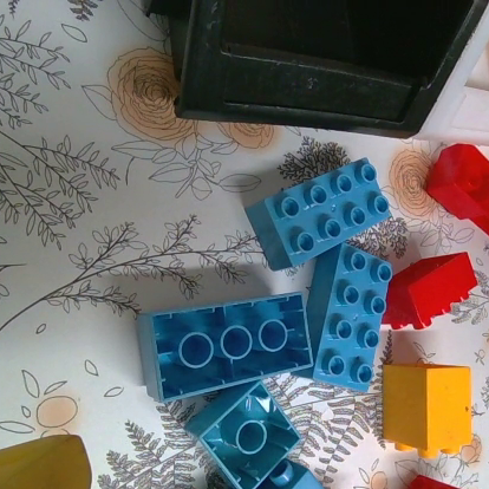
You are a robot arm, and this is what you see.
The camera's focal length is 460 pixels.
> Suppose a sheet of paper hides the photo's right half. Would most of the orange-yellow block seen at [425, 396] be hidden?
yes
> Turning the camera which way, right or left, would succeed in moving the orange-yellow block seen at [425, 396] toward the centre of the frame?
right
